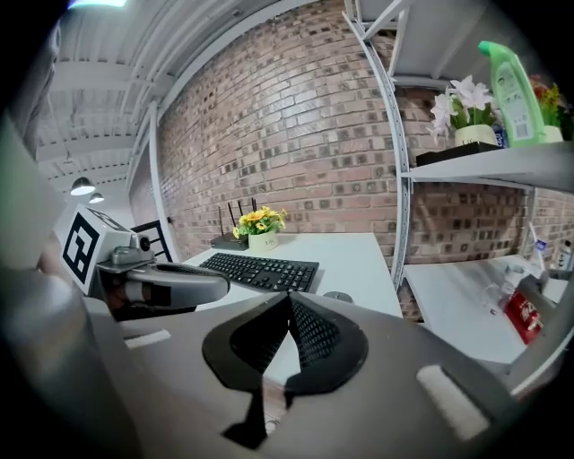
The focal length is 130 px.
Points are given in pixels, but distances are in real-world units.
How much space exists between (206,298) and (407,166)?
2.155 feet

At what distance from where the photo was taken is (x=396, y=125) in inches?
14.02

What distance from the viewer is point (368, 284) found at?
10.70 inches

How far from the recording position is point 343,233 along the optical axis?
617 millimetres

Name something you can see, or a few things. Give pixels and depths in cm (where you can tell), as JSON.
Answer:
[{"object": "keyboard", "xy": [261, 270], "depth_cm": 36.3}, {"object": "mouse", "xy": [338, 297]}]

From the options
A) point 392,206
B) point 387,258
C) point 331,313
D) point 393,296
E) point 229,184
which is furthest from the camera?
point 229,184

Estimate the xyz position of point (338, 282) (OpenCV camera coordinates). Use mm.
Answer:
(120, 139, 301)

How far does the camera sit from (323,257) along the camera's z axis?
433mm

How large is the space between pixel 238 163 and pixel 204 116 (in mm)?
581

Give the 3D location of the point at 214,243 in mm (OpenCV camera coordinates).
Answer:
(-389, 95, 657)

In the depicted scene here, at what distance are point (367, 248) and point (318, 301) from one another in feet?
1.410

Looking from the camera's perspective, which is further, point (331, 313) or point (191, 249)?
point (191, 249)

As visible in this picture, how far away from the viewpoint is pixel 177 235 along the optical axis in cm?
149.3

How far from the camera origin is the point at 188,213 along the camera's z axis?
1195 millimetres

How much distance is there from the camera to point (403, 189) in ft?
1.363

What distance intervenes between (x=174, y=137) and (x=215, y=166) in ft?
2.911

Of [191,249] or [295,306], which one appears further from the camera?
[191,249]

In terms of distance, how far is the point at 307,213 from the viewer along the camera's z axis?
67.5 centimetres
